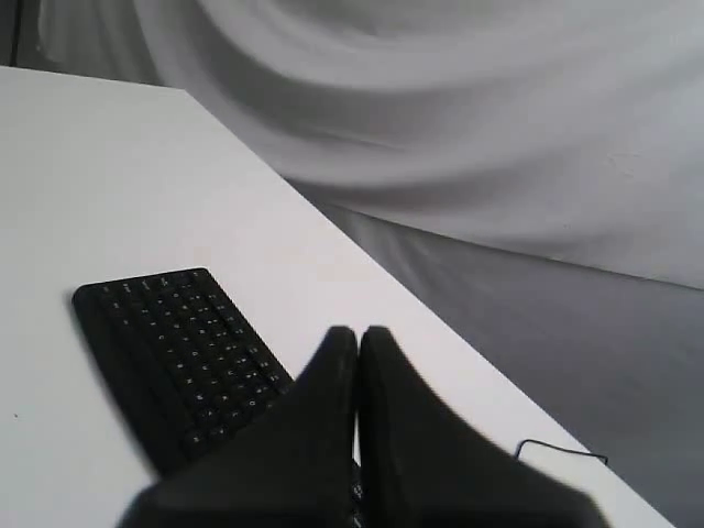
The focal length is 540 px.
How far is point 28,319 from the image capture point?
1.588ft

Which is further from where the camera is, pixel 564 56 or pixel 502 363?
pixel 502 363

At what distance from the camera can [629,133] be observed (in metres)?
1.016

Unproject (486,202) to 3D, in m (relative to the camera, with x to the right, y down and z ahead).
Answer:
(0.293, -0.085, 1.175)

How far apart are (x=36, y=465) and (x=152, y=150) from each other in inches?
21.67

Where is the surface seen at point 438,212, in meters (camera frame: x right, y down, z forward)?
(0.199, -0.068, 1.238)

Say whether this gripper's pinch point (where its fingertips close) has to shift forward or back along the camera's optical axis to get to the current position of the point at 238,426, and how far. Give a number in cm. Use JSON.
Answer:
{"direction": "forward", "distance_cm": 32.8}

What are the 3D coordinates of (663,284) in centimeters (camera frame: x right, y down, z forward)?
(58.4, 7.8, 102.3)

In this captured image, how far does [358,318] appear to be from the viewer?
679mm

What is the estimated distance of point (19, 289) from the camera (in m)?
0.509

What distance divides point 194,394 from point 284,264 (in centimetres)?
27.9

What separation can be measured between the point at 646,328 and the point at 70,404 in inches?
39.45

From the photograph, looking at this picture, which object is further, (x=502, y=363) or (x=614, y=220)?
(x=502, y=363)

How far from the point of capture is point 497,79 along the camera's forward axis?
110.9 centimetres

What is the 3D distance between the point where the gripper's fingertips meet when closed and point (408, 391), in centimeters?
3.6

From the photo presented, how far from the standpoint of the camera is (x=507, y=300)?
1.199 m

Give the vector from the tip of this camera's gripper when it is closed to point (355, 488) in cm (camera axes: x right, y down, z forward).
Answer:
(0.2, 16.3, 31.5)

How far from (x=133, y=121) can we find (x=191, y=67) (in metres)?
0.613

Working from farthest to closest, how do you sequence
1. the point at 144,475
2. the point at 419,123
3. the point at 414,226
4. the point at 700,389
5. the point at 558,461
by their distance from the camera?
the point at 414,226 > the point at 419,123 > the point at 700,389 > the point at 558,461 > the point at 144,475

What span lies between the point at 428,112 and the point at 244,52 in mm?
487

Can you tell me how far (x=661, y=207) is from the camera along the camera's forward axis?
1010 mm

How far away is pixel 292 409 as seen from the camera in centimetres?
8.0

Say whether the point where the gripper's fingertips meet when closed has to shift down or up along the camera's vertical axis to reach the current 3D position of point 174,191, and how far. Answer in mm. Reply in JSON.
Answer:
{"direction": "up", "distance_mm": 104}

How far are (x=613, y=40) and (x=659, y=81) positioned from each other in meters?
0.112

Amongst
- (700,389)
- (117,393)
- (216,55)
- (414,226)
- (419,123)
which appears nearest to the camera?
(117,393)

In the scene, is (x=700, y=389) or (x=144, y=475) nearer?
(x=144, y=475)

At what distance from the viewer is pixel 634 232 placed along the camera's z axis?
1040mm
